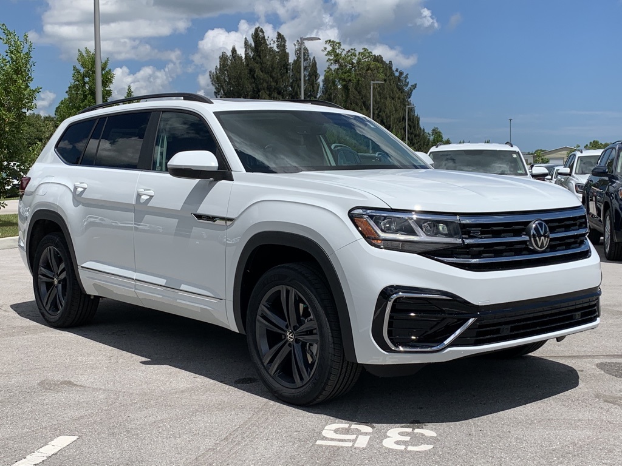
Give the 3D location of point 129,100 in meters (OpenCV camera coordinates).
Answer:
(-1.43, -1.04, 6.58)

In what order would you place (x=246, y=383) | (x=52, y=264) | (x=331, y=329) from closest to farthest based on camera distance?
1. (x=331, y=329)
2. (x=246, y=383)
3. (x=52, y=264)

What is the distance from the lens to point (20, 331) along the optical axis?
700 centimetres

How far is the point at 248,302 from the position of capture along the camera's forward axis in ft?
16.6

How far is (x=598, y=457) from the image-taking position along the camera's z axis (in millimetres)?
3881

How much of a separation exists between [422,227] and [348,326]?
0.64m

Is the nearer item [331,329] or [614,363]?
[331,329]

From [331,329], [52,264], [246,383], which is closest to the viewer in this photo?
[331,329]

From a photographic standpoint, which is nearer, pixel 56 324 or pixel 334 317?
pixel 334 317

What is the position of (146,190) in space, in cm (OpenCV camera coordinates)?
(-114, -29, 577)

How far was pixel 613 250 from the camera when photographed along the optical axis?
39.5ft

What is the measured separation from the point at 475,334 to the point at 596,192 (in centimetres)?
975

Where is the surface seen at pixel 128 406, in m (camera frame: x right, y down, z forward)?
(-1.05, 1.00, 4.82)

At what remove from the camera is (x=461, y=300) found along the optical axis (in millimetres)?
4195

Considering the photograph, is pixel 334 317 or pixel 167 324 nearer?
pixel 334 317

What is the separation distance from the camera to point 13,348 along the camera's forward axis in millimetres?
6383

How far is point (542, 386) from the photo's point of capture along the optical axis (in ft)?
16.8

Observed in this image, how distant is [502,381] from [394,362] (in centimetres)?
126

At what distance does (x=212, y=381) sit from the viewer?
5367mm

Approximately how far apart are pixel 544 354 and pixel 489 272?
1.98 metres

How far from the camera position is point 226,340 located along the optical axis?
6594 mm

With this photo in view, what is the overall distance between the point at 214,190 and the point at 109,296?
1660mm

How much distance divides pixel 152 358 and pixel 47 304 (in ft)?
5.16
